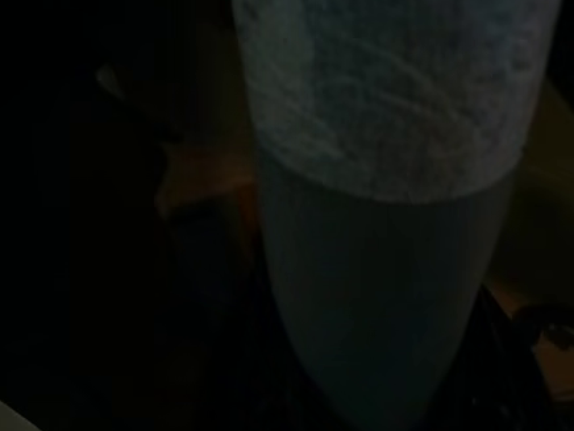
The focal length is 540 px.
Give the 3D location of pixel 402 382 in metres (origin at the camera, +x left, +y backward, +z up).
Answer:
(-0.014, -0.065, -0.020)

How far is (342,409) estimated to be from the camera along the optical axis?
2.76 inches

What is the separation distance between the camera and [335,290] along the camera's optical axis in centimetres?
5.8

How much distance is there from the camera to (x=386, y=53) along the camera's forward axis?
4.8 centimetres

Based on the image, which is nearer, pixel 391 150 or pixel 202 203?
pixel 391 150

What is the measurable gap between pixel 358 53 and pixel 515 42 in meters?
0.015

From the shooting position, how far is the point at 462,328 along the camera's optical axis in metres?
0.065

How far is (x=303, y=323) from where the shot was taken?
0.212 feet

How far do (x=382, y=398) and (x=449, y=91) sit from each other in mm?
39

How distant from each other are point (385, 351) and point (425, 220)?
17 mm

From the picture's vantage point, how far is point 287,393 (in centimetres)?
6.7

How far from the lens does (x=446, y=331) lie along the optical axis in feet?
0.202

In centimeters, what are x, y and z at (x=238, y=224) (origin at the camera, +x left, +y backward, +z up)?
(7.6, -86.0, -1.5)

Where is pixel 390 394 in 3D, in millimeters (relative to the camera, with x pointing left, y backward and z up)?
(-13, -66, -22)

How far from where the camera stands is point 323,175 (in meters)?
0.055

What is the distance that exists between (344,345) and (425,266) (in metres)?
0.014

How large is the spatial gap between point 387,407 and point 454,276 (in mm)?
21

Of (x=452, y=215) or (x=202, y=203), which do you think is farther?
(x=202, y=203)

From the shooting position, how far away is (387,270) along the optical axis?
0.055 m

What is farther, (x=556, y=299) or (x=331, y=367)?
(x=556, y=299)
